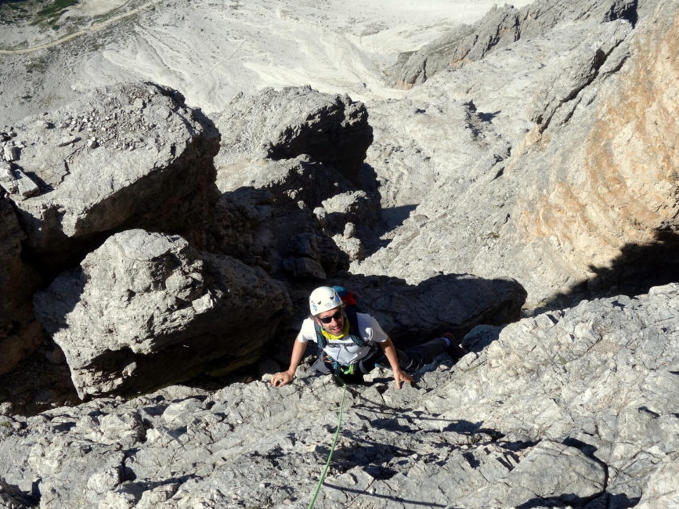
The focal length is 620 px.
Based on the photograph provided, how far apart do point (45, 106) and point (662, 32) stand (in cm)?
4949

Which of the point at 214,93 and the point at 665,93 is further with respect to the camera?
the point at 214,93

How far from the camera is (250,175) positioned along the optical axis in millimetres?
19560

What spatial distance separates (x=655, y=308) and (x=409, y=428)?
3370mm

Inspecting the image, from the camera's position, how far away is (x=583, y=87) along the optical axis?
1636 centimetres

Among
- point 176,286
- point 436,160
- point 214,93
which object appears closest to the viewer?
point 176,286

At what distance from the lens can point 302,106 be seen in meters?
21.0

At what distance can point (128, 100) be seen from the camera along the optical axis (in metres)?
10.4

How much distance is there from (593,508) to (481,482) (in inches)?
37.4

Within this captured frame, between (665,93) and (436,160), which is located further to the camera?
(436,160)

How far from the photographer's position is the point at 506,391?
24.7 ft

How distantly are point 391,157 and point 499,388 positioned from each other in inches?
860

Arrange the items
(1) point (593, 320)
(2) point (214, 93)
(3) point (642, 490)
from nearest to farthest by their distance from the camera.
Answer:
1. (3) point (642, 490)
2. (1) point (593, 320)
3. (2) point (214, 93)

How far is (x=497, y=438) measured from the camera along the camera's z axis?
21.8 feet

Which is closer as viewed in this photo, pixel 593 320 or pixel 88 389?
pixel 593 320

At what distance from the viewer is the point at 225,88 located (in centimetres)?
4702

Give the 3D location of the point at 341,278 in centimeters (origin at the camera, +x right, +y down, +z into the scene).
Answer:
(4, 53, 1373)

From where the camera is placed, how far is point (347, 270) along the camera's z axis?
602 inches

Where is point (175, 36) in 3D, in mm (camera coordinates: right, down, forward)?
(-15057, -19946, 55950)

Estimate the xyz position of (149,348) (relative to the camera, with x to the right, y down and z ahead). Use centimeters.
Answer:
(-292, 145, 936)

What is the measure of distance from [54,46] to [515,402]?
62.6 metres

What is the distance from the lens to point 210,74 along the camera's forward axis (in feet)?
162

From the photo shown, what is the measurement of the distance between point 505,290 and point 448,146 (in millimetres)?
17328
